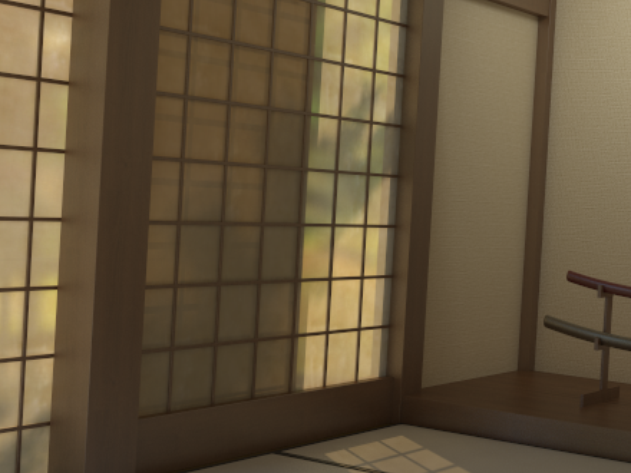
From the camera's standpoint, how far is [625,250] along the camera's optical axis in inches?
280

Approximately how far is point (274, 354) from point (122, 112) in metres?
1.45

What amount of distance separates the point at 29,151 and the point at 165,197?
23.7 inches

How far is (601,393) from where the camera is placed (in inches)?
251

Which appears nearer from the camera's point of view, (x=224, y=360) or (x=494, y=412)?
(x=224, y=360)

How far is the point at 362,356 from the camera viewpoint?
6.20 m

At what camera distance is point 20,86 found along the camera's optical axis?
4.62 meters

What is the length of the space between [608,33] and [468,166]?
1217 mm

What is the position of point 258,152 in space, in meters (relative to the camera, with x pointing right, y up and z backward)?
(-0.24, 0.36, -5.49)

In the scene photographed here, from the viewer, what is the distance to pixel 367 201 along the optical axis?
614cm

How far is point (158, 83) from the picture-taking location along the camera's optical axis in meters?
4.99

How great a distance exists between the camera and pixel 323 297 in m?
5.92

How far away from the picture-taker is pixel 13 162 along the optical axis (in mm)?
4621

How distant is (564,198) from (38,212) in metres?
3.59

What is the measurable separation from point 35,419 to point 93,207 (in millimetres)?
805

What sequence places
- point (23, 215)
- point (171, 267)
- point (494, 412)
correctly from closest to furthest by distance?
point (23, 215) → point (171, 267) → point (494, 412)

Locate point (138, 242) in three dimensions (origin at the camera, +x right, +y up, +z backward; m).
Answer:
(-0.65, -0.02, -4.84)

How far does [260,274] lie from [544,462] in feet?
4.86

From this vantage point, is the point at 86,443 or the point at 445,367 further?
the point at 445,367

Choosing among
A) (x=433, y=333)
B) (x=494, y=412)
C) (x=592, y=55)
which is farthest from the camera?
(x=592, y=55)

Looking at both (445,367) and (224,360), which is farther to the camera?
(445,367)

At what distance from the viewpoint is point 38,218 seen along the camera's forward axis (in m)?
4.71

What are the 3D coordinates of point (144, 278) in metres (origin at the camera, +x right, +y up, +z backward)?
(-0.63, -0.16, -4.87)
